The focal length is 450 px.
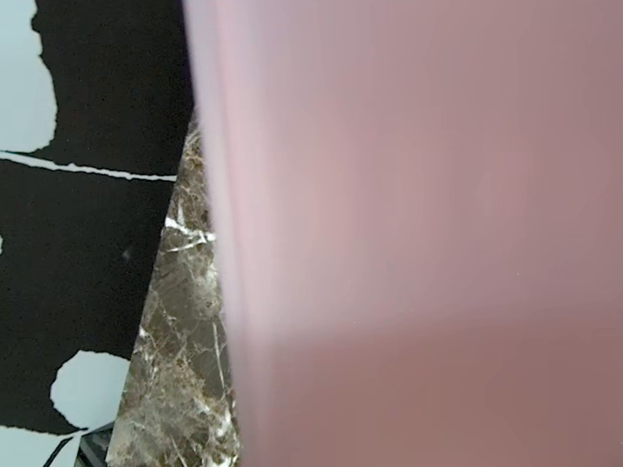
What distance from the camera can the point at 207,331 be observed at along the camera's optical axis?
343 mm

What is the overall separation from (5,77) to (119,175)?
0.086m

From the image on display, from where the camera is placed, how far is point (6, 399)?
41.0cm

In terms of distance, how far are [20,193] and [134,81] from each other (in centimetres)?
10.4

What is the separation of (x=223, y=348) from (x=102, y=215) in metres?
0.149

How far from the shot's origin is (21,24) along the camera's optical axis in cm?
34.2

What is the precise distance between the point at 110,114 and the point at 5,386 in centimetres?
20.4

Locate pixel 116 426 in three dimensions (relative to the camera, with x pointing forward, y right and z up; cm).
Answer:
(41.5, -14.7, -14.6)

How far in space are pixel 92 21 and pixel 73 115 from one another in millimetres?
61

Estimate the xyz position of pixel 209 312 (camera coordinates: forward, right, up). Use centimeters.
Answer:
(34.3, -6.4, -5.2)

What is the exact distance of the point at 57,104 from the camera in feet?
1.202

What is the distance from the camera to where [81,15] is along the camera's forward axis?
0.357 m

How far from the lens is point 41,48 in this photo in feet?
1.152

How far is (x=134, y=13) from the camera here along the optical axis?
37.3cm

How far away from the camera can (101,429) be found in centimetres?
46.2

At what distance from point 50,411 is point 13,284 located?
11.0cm

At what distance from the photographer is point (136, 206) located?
41.6cm

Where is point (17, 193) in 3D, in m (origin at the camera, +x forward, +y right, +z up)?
(0.371, -0.188, 0.024)
